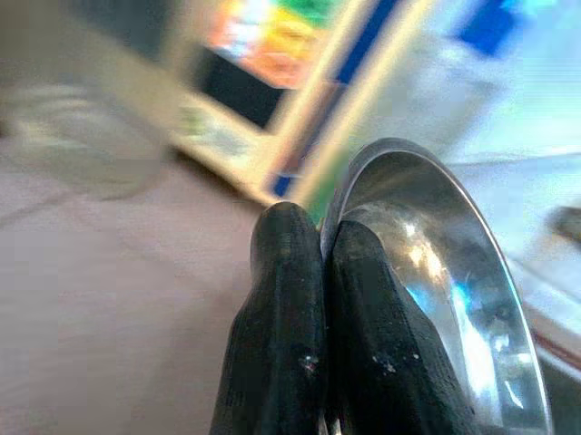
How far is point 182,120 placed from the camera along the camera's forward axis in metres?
0.250

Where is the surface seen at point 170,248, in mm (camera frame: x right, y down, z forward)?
(-72, 19, 216)

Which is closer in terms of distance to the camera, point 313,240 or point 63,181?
point 313,240

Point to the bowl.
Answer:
(453, 273)

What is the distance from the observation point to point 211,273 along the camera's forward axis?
216 mm

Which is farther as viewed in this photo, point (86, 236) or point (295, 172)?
point (295, 172)

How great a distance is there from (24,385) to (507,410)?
0.212m

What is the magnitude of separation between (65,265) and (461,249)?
0.199 m

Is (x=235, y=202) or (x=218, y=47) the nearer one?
(x=218, y=47)

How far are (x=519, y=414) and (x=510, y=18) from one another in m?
0.213

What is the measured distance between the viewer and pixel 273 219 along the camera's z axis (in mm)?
88

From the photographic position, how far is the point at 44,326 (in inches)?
5.76

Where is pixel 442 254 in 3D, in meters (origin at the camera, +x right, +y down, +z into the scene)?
(0.080, 0.020, 0.194)

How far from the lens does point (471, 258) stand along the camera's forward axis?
0.641ft

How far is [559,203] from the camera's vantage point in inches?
16.02

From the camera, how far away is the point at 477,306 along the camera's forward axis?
199 millimetres

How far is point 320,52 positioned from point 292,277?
19.0cm

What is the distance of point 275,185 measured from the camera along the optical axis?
0.872 ft
